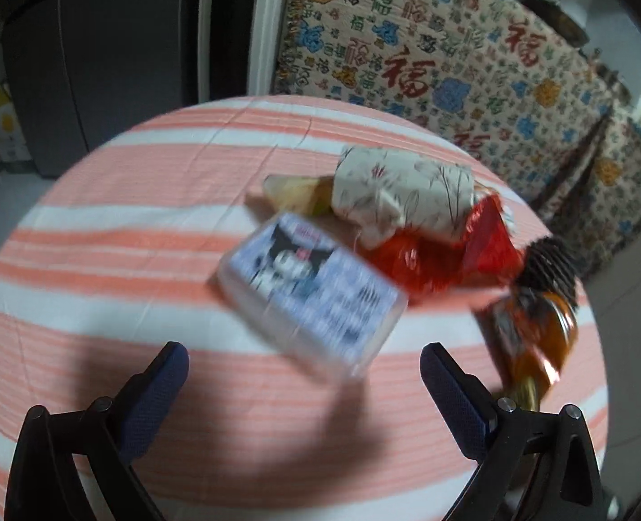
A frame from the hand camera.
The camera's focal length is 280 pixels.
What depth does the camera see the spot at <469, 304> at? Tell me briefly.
In camera coordinates, the spot at <469, 304> has a depth of 7.5 in.
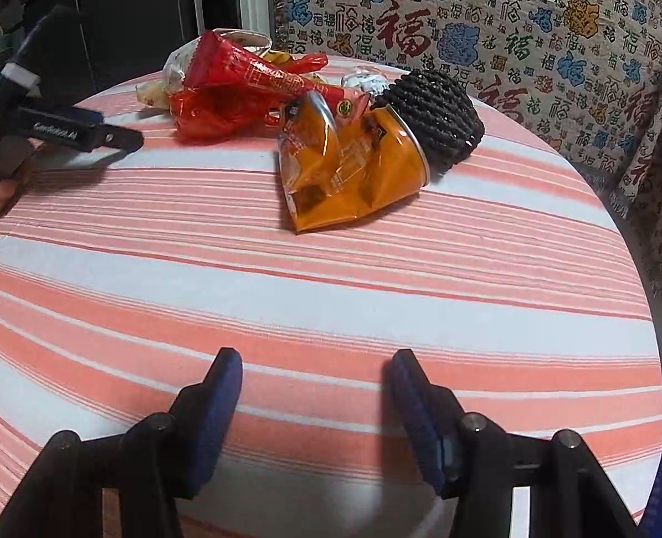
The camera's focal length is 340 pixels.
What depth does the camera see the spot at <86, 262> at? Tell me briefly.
In camera coordinates, the spot at <86, 262> has a depth of 6.0 in.
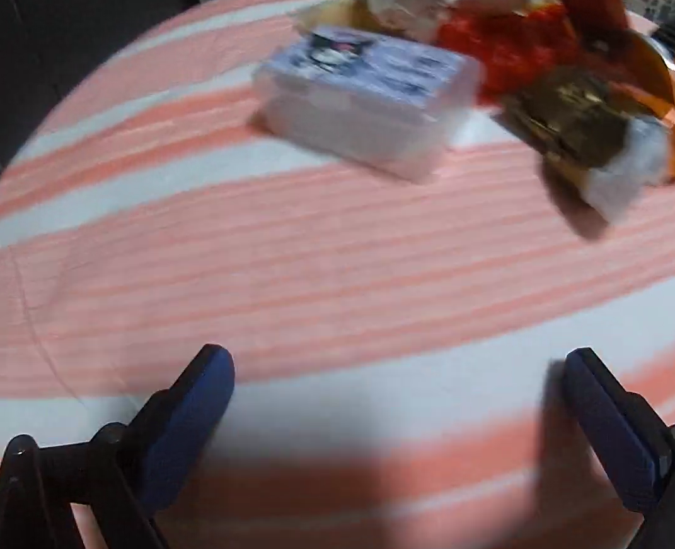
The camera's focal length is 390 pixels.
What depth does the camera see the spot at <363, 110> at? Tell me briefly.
In camera coordinates, the spot at <363, 110> has a depth of 5.5 in.
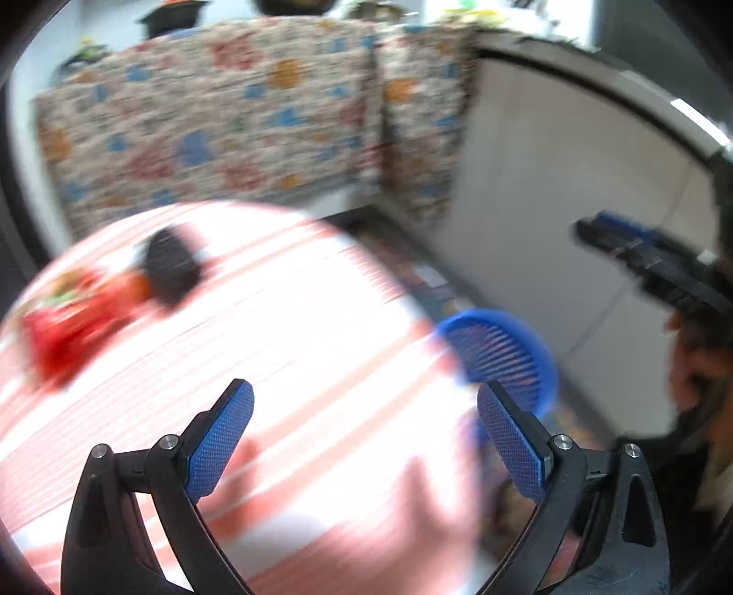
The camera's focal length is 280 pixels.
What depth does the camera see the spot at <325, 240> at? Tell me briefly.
In camera coordinates, the spot at <325, 240> has a depth of 12.1 in.
